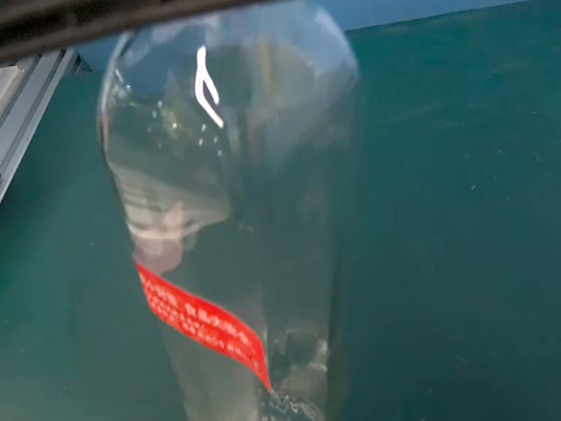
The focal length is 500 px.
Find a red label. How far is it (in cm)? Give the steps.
Position in the image: (213, 327)
Edge pixels: (141, 280), (266, 362)
Size in the image = √((266 - 141)² + (362 - 280)²) = 149 px
Real size ≈ 4.1 cm
Depth = focal length · real size / size in the image = 500 · 4.1 / 149 = 13.8 cm
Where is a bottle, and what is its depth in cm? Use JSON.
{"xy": [213, 97], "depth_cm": 10.1}
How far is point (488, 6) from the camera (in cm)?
55.2
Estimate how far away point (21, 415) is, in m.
0.285
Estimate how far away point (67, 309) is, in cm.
33.6
